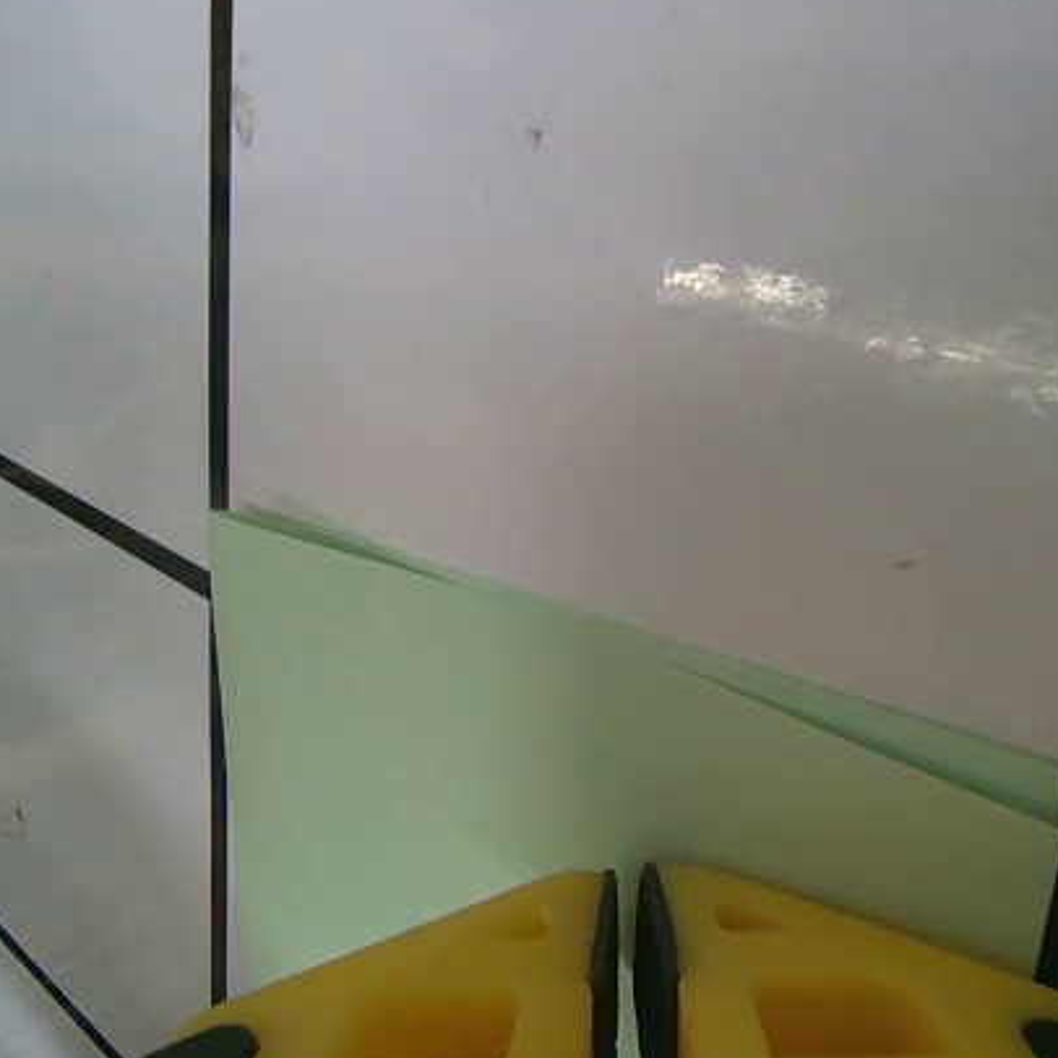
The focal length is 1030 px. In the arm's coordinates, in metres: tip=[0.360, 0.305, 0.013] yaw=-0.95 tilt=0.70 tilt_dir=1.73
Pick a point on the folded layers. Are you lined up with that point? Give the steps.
Folded layers: at (540, 741)
Going straight down, the gripper lands at: (646, 913)
Gap right in the picture ≈ -0.012 m
Gap up in the picture ≈ 0.015 m
Picture right, in the arm's axes = (cos(yaw), sin(yaw)) = (cos(-0.95), sin(-0.95)) = (0.582, -0.813)
Picture up, in the arm's axes = (-sin(yaw), cos(yaw)) = (0.813, 0.582)
Move = gap right · picture right + gap up · picture up = -0.012 · (0.582, -0.813) + 0.015 · (0.813, 0.582) = (0.005, 0.018) m
Goal = tip + move = (0.360, 0.305) + (0.005, 0.018) = (0.365, 0.323) m
Length of the move = √(0.005² + 0.018²) = 0.019 m
Lined up (within 0.02 m)? 0.019 < 0.02, so yes
